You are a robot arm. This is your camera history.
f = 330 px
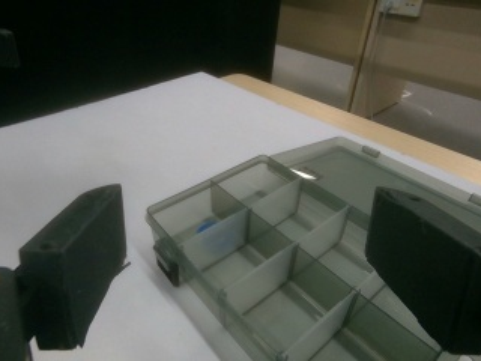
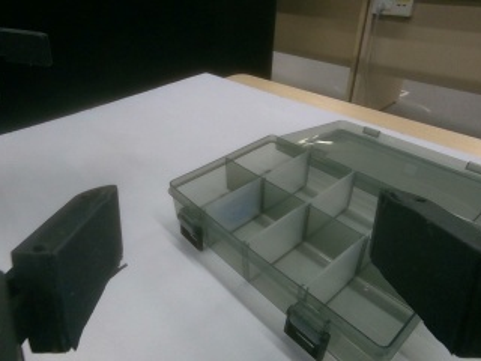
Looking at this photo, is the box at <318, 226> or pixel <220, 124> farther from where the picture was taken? pixel <220, 124>
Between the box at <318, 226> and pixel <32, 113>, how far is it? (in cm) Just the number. 69.6
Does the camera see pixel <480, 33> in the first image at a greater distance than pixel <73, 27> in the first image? yes
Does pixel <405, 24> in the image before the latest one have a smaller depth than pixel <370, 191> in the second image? no
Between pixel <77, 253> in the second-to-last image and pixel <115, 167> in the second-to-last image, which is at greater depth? pixel <115, 167> in the second-to-last image
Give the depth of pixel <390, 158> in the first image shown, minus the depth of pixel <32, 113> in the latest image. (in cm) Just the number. -30.7
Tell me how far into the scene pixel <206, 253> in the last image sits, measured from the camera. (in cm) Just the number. 26.5
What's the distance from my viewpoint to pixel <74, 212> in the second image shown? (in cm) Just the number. 6.8
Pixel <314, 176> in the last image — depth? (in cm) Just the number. 32.4
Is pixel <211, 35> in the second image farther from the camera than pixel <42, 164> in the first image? yes
